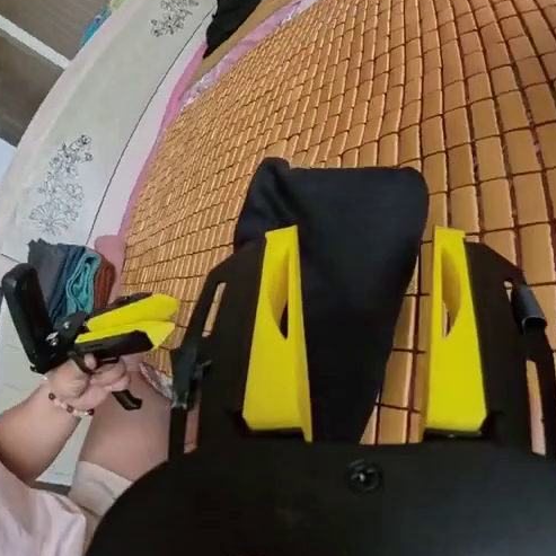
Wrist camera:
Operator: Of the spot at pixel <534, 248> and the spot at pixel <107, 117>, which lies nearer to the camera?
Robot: the spot at pixel <534, 248>
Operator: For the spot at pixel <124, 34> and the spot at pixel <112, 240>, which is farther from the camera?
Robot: the spot at pixel <124, 34>
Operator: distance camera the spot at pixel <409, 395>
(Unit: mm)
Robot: ~193 mm
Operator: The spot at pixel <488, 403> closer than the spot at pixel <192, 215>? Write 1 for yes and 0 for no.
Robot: 1
